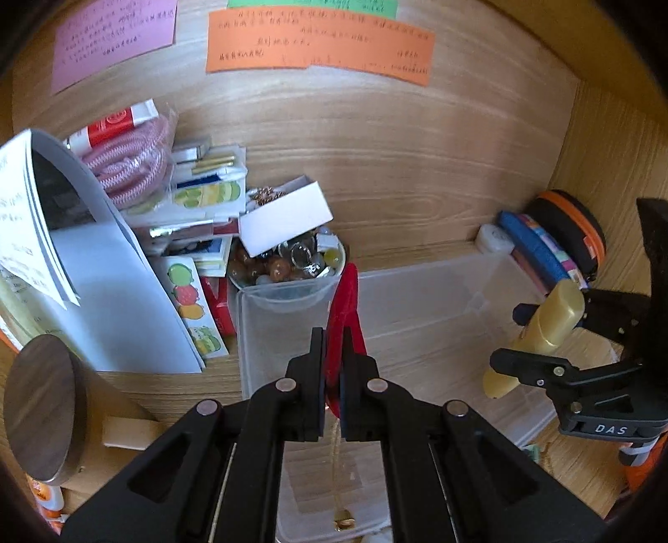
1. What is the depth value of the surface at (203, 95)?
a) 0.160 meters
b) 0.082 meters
a
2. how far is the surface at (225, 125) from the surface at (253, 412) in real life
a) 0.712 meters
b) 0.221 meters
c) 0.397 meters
b
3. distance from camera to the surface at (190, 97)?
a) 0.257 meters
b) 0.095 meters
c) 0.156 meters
c
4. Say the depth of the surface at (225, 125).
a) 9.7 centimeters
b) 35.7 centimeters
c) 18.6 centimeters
c
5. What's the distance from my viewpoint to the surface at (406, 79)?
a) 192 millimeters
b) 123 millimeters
a
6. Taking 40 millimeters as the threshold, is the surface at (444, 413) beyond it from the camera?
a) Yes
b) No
a
